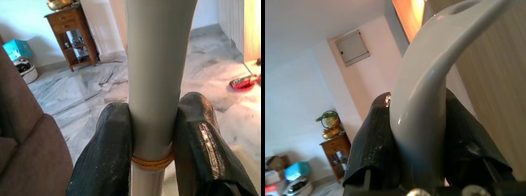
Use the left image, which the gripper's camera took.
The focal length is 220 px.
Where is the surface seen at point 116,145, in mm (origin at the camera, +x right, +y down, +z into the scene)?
(-4, 15, 68)

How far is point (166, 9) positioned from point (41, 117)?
0.96 m

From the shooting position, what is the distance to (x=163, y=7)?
0.201 feet

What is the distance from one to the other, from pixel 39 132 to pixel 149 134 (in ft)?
2.95

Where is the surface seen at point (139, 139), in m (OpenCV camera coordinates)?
(0.004, 0.017, 0.090)

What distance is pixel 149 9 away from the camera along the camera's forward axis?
6.2cm

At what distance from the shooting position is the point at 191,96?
10.7 centimetres

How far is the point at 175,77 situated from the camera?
0.08m

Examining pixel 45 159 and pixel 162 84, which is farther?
pixel 45 159

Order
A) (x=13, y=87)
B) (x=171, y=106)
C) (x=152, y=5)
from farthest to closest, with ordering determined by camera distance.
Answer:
(x=13, y=87)
(x=171, y=106)
(x=152, y=5)

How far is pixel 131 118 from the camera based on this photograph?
87 mm

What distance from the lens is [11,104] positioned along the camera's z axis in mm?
820

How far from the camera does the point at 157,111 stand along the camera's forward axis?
0.270ft

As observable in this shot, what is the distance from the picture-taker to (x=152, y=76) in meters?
0.07

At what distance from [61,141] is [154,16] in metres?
1.04

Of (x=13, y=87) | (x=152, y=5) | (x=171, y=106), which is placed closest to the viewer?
(x=152, y=5)

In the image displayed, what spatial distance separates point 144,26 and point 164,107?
0.101 ft

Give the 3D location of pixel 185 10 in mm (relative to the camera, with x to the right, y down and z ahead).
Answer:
(16, -26, 64)

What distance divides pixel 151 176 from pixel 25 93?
34.54 inches

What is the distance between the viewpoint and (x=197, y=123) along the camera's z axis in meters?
0.08

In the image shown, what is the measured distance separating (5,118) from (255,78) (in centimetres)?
146.9

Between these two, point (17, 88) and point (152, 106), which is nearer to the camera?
point (152, 106)
